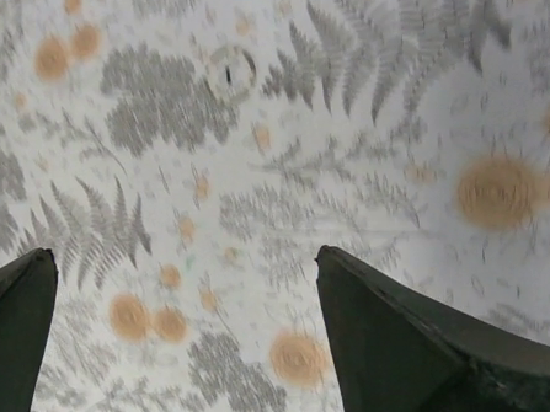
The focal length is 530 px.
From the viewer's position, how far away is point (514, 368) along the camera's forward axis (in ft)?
0.23

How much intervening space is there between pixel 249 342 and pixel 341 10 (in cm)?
24.4

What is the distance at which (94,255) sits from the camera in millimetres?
446

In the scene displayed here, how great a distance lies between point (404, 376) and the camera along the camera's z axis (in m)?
0.10

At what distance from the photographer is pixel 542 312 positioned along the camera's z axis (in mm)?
338

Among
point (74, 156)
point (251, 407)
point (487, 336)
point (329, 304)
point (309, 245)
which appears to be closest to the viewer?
point (487, 336)

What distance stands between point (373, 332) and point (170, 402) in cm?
36.4

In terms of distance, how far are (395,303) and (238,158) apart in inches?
11.73

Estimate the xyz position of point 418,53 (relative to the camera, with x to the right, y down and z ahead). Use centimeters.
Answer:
(8.8, -9.6, 34.8)

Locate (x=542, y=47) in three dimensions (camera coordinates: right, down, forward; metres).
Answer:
(0.149, -0.091, 0.326)

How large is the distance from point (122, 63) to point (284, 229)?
191 millimetres

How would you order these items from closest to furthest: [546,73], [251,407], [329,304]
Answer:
[329,304] < [546,73] < [251,407]

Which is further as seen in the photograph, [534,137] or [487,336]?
[534,137]

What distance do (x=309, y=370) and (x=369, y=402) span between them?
286 mm

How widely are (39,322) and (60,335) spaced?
0.38m

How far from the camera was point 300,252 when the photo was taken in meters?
0.38

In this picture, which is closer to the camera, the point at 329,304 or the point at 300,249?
the point at 329,304

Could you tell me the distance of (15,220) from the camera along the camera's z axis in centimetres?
47.6

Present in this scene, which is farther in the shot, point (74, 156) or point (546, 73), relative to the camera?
point (74, 156)

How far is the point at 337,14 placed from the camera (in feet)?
1.19

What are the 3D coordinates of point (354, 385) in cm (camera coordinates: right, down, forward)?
(1.7, 3.9, 12.2)

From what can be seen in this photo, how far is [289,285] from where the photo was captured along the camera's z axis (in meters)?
0.39

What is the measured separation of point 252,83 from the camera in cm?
38.5
